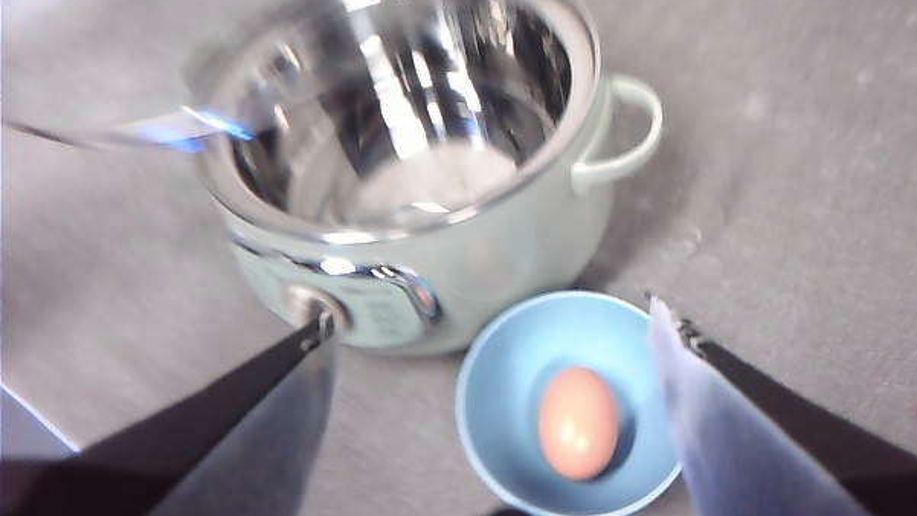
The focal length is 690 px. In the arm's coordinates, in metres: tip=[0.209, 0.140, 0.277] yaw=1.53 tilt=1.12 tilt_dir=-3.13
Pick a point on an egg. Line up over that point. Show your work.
Egg: at (580, 422)
Spot straight below the gripper: below the picture
Error right in the picture ≈ 0.019 m
Error up in the picture ≈ 0.084 m
Picture right, in the arm's axes = (cos(yaw), sin(yaw)) = (cos(1.53), sin(1.53)) = (0.041, 0.999)
Picture up, in the arm's axes = (-sin(yaw), cos(yaw)) = (-0.999, 0.041)
Move = error right × picture right + error up × picture up = 0.019 × (0.041, 0.999) + 0.084 × (-0.999, 0.041) = (-0.083, 0.022) m
New position = tip + move = (0.209, 0.140) + (-0.083, 0.022) = (0.126, 0.162) m
Distance to move = √((-0.083)² + 0.022²) = 0.086 m
Lined up before moving (within 0.02 m)? 0.086 ≥ 0.02, so no
